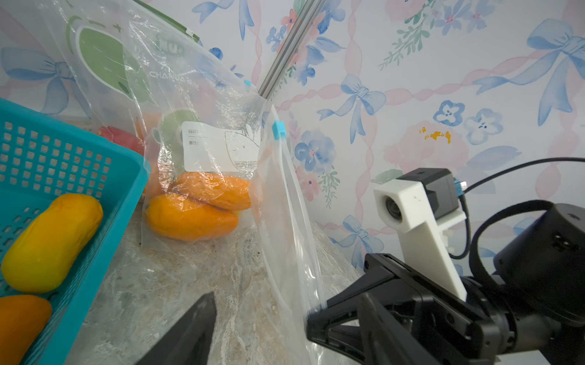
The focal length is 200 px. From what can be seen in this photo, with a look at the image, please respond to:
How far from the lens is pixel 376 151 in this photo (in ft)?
2.021

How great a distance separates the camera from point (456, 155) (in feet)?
1.709

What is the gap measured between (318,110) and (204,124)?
44.5 cm

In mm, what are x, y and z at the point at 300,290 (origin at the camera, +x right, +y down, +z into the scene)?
(10, 75, 157)

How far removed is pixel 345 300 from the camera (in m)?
0.157

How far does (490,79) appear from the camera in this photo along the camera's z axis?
0.469m

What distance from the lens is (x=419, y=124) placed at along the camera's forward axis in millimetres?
551

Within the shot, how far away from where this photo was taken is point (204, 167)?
1.107 feet

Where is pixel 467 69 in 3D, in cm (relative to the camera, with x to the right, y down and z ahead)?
(42.8, -26.1, 48.7)

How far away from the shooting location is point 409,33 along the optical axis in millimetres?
535

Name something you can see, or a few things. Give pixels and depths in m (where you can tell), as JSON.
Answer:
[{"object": "orange mango", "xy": [18, 322]}, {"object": "blue slider", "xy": [278, 129]}, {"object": "yellow mango", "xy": [51, 243], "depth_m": 0.222}]

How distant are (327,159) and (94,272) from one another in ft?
2.029

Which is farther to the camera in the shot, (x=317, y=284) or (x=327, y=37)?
(x=327, y=37)

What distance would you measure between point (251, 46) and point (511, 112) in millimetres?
667

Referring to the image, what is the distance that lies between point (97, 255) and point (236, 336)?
225mm

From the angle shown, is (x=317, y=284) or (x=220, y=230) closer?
(x=317, y=284)

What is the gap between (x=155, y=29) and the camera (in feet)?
0.884

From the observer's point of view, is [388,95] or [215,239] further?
[388,95]
